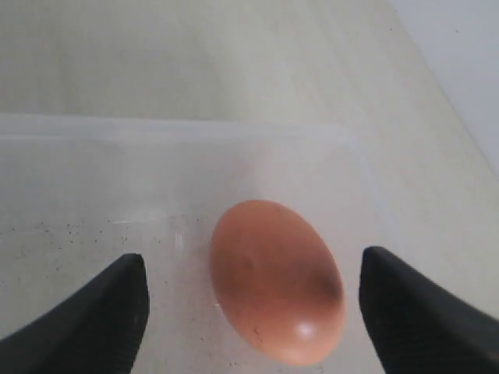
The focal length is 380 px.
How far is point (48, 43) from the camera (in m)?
0.177
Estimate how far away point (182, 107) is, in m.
0.192
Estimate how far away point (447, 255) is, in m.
0.226
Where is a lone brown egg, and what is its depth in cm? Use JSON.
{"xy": [277, 280], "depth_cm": 11.8}
